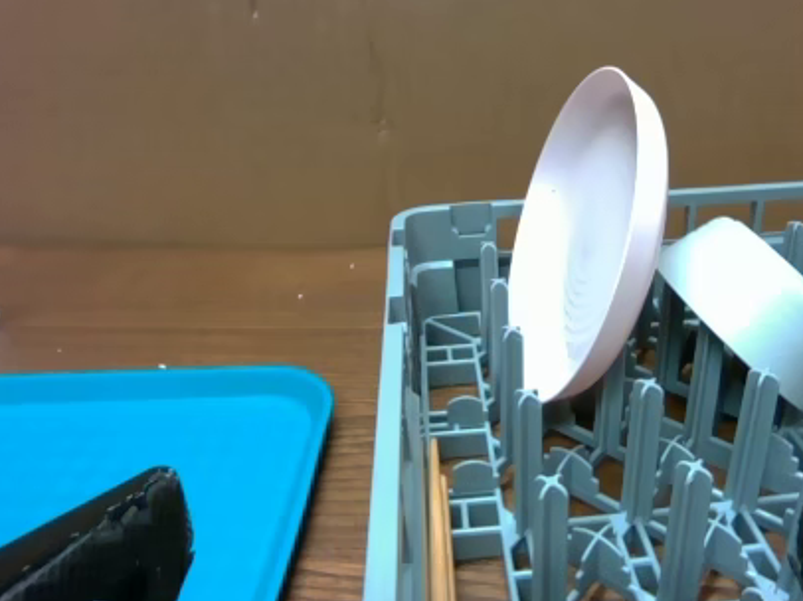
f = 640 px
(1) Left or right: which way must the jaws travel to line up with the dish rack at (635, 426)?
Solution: right
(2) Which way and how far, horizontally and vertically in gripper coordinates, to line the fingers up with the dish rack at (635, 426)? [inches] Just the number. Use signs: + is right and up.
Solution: 2.4, -4.2
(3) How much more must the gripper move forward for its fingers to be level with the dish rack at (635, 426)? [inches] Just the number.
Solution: 6.0
